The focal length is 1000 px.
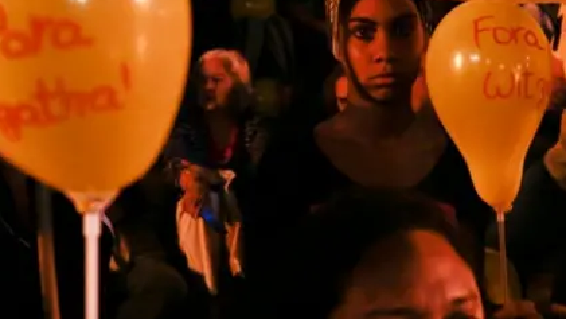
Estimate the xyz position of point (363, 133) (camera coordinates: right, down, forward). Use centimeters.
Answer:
(15, -5, 181)

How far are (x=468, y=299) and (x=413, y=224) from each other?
6.9 inches

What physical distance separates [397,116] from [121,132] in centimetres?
82

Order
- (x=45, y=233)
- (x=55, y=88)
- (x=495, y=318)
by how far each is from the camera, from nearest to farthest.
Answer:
1. (x=55, y=88)
2. (x=45, y=233)
3. (x=495, y=318)

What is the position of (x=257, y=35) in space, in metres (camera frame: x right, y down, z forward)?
(-0.04, -0.21, 1.71)

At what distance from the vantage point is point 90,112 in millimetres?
1091

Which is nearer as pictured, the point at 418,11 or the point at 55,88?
the point at 55,88

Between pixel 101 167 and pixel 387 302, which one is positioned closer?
pixel 101 167

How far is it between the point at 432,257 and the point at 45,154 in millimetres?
912

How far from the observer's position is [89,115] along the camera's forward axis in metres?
1.09

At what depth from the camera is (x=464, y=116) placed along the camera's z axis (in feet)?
5.45

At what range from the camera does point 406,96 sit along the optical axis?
72.5 inches

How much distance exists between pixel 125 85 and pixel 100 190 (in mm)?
141

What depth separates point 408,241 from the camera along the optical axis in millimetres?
1830

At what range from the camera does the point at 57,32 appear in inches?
42.0

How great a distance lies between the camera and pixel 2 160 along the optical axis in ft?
5.17

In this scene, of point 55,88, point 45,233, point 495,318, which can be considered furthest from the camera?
point 495,318

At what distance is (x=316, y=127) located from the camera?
1.77 metres

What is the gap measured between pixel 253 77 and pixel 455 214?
1.57 feet

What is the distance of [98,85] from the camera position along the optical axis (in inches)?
42.9

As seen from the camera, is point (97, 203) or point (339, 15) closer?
point (97, 203)

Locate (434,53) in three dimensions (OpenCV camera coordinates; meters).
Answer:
(0.26, -0.18, 1.70)

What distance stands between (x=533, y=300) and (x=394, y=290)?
1.11 feet
